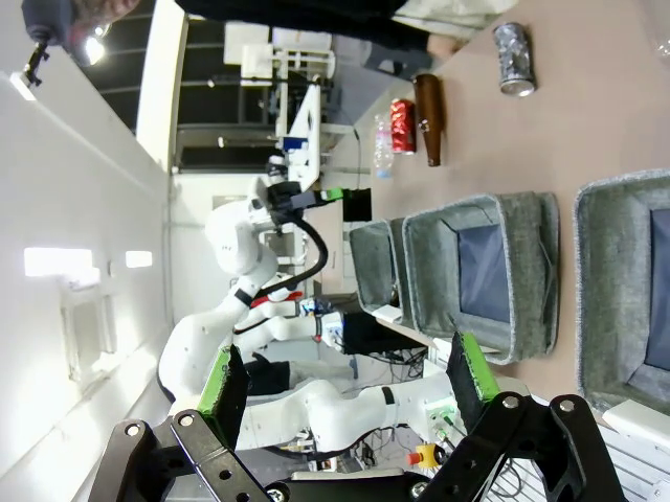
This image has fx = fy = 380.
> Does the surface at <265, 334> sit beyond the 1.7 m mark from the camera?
yes
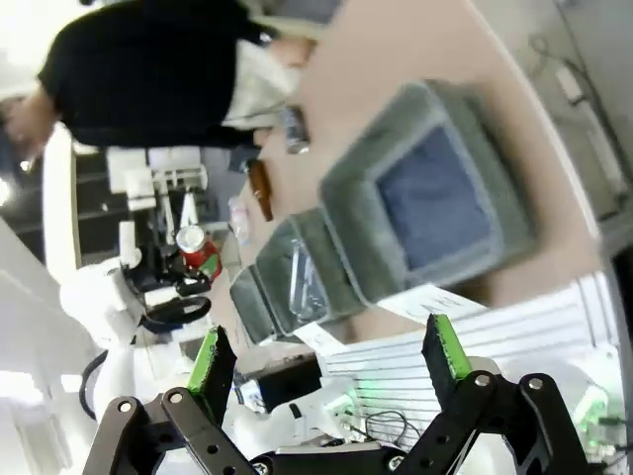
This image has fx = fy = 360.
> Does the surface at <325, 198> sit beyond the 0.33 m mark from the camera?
yes
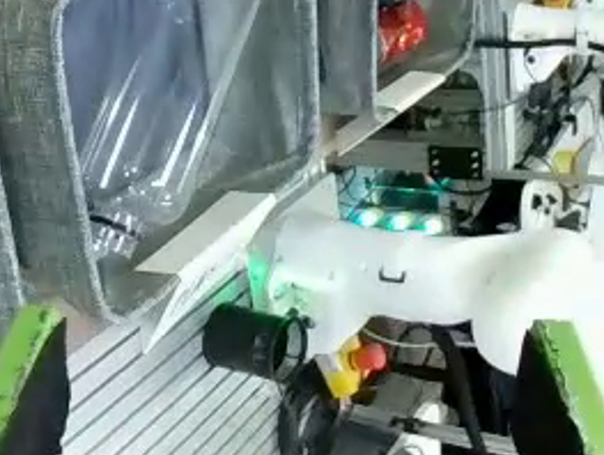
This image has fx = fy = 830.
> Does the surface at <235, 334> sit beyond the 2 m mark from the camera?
no
